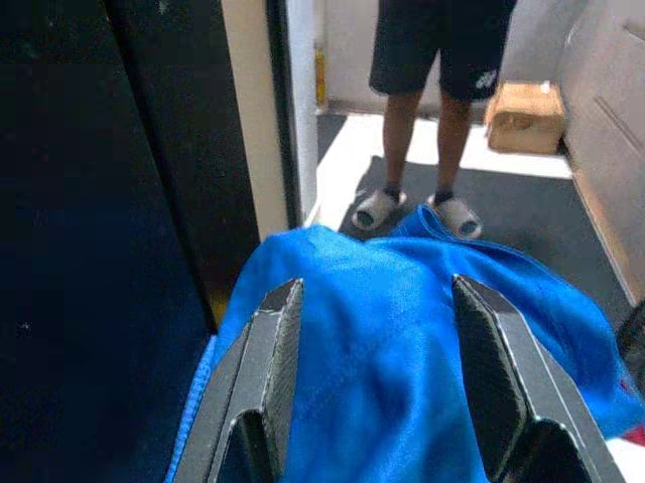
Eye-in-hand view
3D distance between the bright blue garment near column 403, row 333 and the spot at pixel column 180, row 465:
77 millimetres
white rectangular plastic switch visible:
no
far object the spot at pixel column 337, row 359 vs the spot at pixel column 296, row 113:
the spot at pixel column 296, row 113
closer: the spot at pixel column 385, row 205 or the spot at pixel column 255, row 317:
the spot at pixel column 255, row 317
